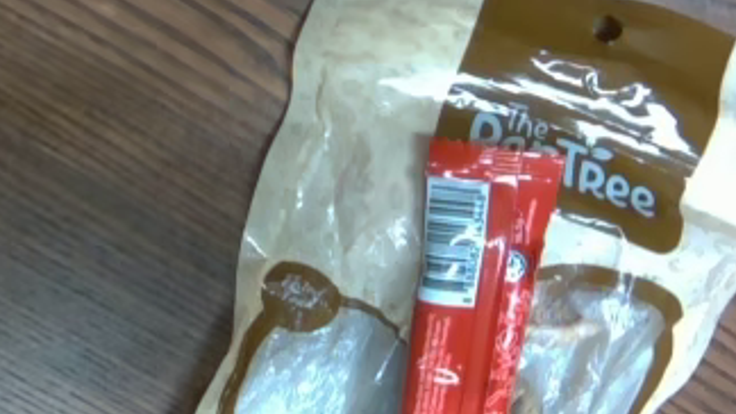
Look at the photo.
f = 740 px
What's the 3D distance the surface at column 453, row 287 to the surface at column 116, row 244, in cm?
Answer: 10.1 centimetres.
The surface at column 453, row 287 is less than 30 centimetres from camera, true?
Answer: Yes.
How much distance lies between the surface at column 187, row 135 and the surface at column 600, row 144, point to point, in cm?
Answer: 11.4 centimetres.
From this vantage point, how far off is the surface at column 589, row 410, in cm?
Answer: 22.8 centimetres.
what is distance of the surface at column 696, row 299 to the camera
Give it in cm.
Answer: 22.1 centimetres.
